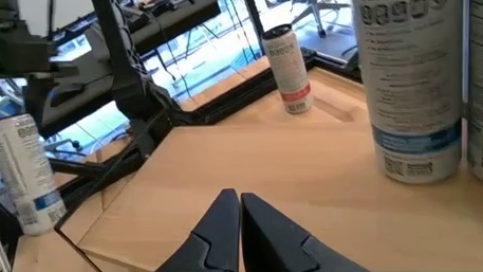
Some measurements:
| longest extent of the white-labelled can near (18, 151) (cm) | 15 |
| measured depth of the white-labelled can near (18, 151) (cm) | 42 |
